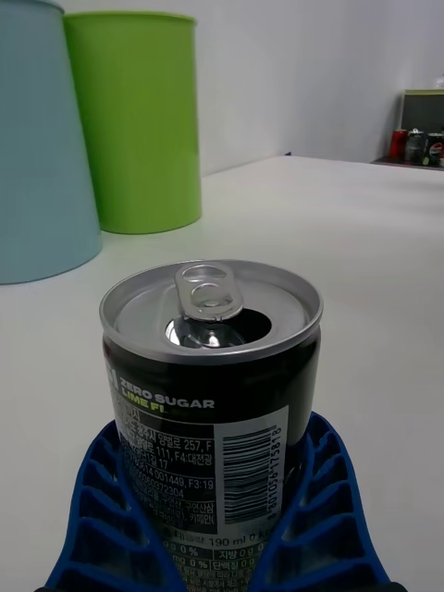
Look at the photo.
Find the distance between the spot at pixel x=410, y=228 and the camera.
about 44.8 centimeters
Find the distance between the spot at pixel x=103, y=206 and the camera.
about 44.5 centimeters
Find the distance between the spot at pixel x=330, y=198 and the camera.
about 56.8 centimeters
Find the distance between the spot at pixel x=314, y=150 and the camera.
about 101.8 centimeters
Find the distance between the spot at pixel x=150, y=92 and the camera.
about 38.0 centimeters
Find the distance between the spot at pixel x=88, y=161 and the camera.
about 41.8 centimeters
